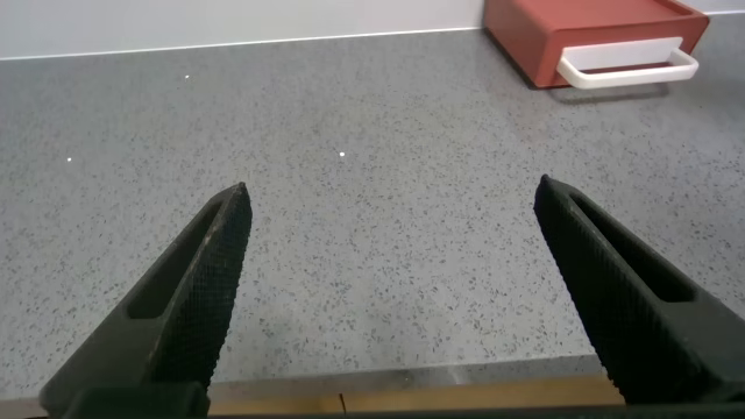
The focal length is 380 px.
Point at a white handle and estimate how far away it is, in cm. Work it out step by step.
Position in the image: (603, 56)
Edges: (556, 70), (692, 57)
Size in pixels = sqrt((692 - 556)^2 + (70 - 57)^2) = 137 px
Physical size: about 15.8 cm
Distance from the camera = focal length * physical size / size in pixels = 380 * 15.8 / 137 = 43.8 cm
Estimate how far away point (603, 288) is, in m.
0.086
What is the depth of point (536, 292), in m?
0.289
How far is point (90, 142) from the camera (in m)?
0.450
